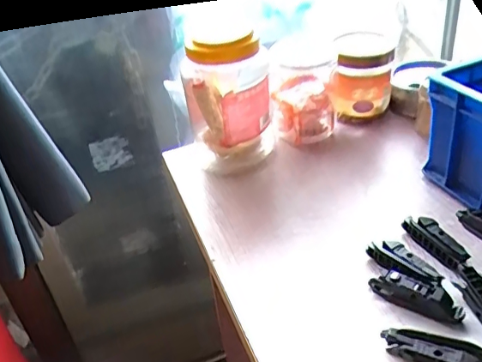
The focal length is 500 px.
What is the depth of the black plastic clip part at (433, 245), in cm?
47.7
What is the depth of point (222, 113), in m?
0.54
